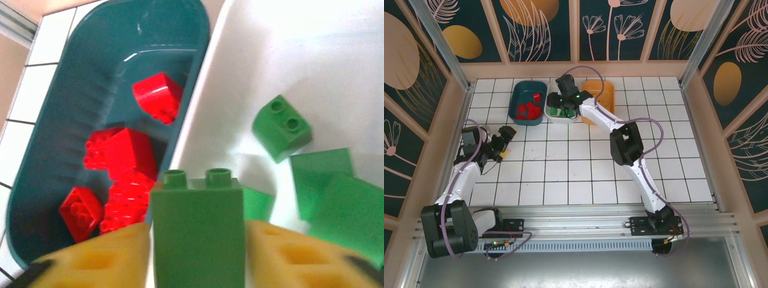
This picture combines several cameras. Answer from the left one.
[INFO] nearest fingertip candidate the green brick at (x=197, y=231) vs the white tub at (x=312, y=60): the green brick
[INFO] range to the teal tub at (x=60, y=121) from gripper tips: 0.208 meters
